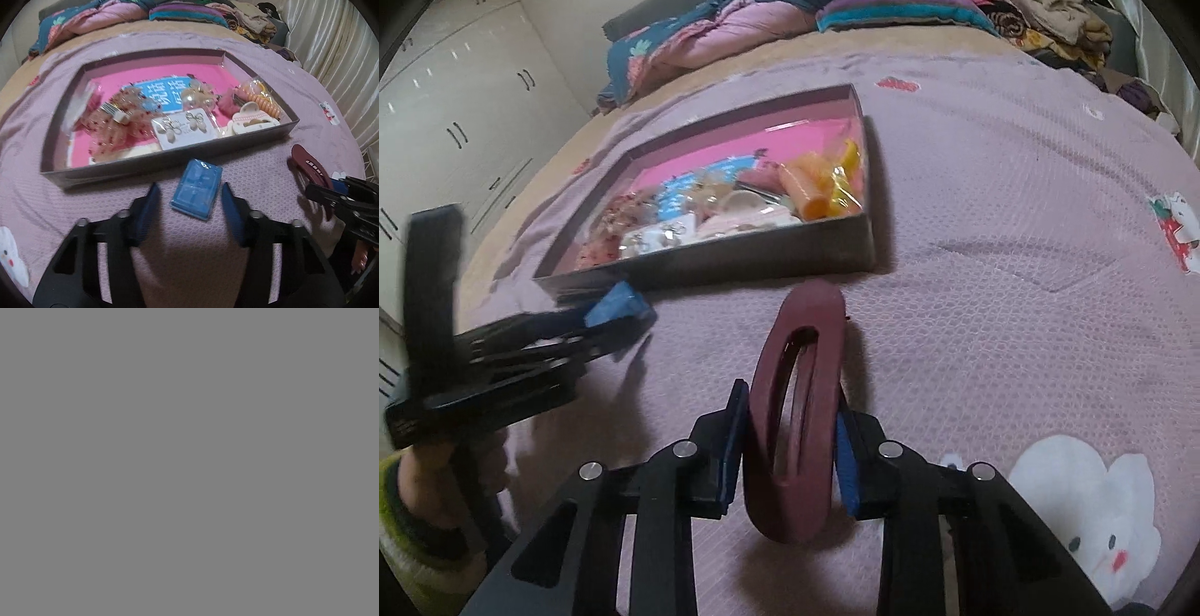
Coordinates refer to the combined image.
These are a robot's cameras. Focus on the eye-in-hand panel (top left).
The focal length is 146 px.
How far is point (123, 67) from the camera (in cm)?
22.8
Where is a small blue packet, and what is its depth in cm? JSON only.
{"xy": [196, 189], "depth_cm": 10.7}
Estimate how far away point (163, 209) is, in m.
0.116
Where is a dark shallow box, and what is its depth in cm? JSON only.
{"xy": [165, 164], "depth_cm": 12.3}
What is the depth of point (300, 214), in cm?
12.5
